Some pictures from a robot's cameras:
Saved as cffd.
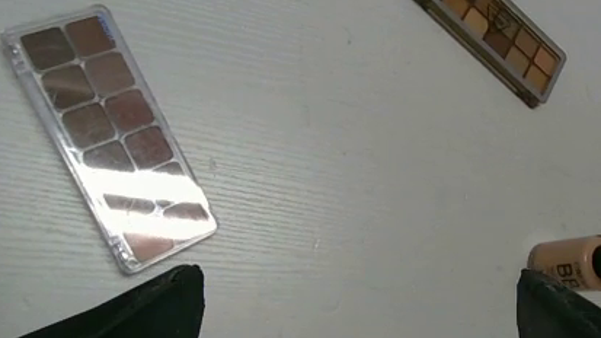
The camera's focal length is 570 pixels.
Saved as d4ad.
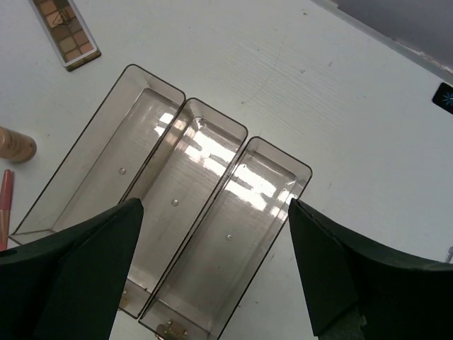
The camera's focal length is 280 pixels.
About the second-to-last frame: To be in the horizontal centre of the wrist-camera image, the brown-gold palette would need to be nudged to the left.
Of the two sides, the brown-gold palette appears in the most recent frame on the left.
